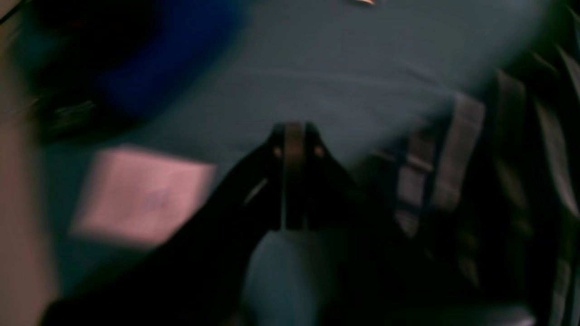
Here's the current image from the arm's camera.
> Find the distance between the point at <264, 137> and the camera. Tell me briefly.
Measured from the camera, the point at <264, 137> is 21.0 centimeters away.
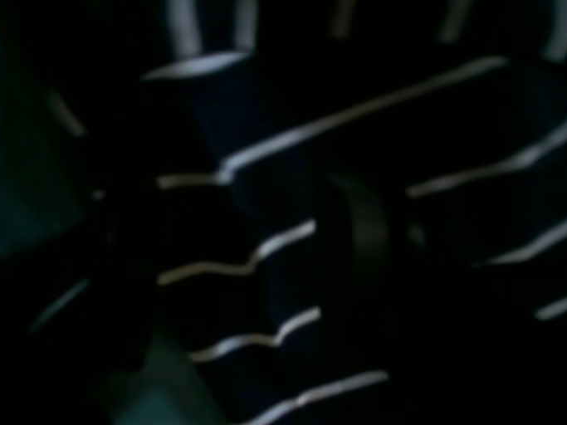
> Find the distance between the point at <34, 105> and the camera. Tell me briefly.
Measured from the camera, the point at <34, 105> is 12.6 centimeters away.
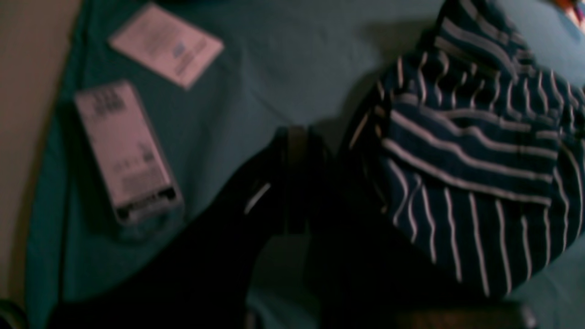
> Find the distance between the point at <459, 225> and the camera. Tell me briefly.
Measured from the camera, the point at <459, 225> is 22.1 centimeters away.
